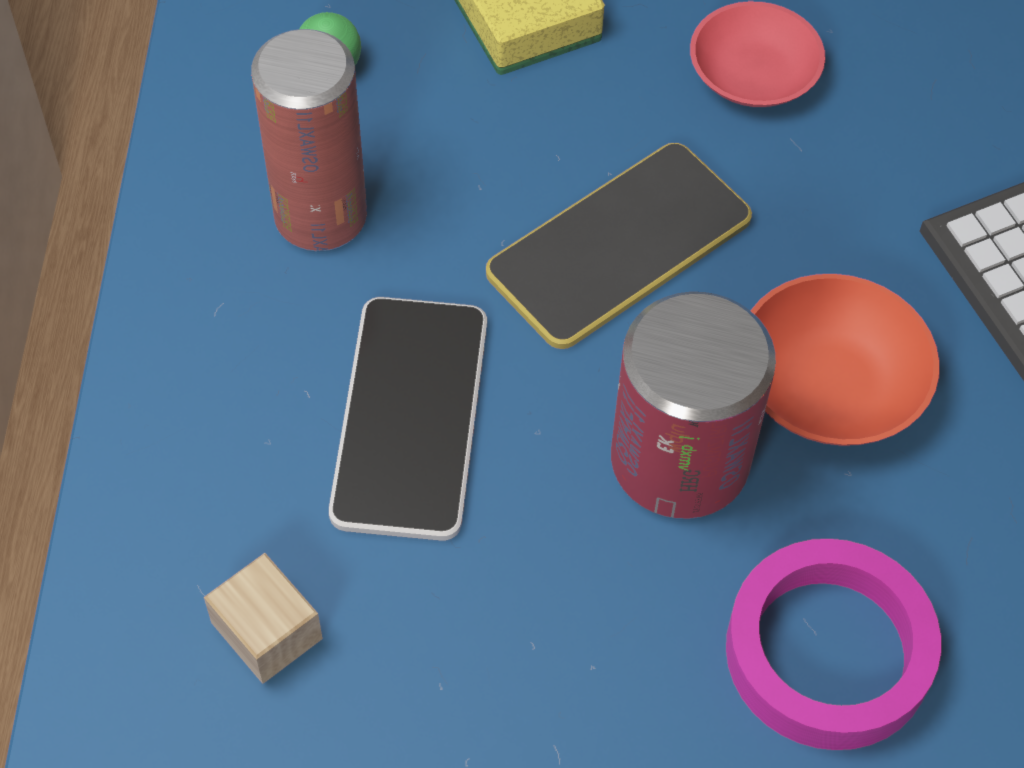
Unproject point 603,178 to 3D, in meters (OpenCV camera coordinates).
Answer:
(0.053, -0.120, 1.111)

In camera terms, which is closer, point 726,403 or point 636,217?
point 726,403

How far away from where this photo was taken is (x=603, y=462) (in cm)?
101.4

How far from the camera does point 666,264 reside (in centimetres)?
107.1

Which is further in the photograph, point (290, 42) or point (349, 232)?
point (349, 232)

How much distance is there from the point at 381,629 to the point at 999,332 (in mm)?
376

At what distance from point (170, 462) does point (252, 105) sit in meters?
0.244

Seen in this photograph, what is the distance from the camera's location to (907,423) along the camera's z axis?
996 mm

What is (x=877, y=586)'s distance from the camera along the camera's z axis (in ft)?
3.153

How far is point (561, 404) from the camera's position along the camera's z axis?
103.2 centimetres

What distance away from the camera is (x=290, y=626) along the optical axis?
92.7 cm

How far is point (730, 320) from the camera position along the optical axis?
0.930 meters

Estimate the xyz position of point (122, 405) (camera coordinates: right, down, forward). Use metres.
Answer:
(-0.210, 0.012, 1.028)

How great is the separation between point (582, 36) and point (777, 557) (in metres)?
0.365

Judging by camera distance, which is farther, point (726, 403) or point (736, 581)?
point (736, 581)

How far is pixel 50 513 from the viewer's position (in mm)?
1919

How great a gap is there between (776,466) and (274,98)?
325mm
